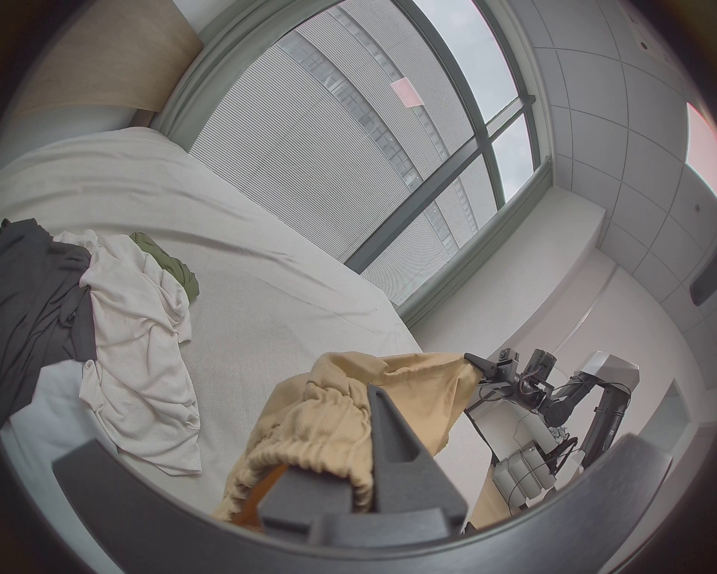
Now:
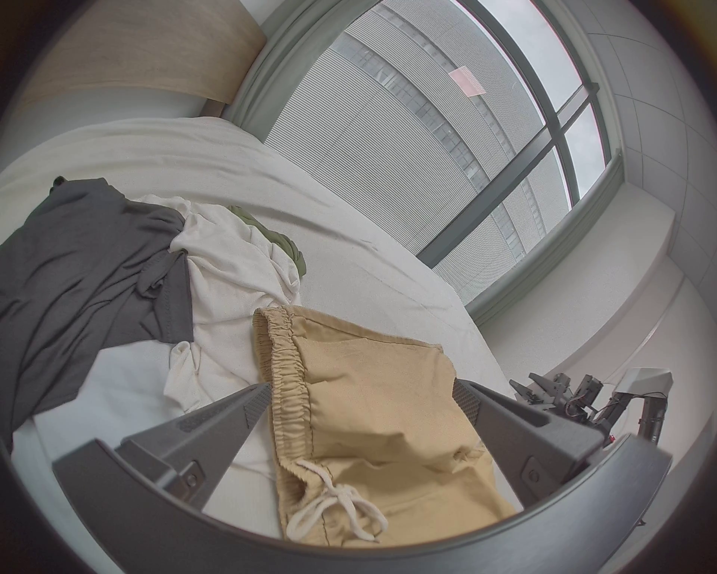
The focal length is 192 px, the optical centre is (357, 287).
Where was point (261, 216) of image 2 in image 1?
[165, 240]
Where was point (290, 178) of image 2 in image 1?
[207, 192]
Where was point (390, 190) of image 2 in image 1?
[315, 199]
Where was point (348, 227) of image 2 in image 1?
[261, 240]
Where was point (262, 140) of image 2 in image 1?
[187, 149]
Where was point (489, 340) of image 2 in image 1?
[422, 336]
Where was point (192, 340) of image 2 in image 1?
[95, 358]
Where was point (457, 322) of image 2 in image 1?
[379, 325]
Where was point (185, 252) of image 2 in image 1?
[89, 288]
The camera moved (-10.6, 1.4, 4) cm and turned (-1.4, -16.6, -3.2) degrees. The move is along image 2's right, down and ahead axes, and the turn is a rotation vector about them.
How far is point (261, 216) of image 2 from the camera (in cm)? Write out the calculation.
Match in image 1: (165, 240)
Lens distortion: too large to triangulate
Depth by eye ≈ 34.6 cm
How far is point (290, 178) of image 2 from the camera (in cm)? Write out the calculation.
Match in image 1: (207, 192)
Lens distortion: too large to triangulate
Depth by eye ≈ 63.8 cm
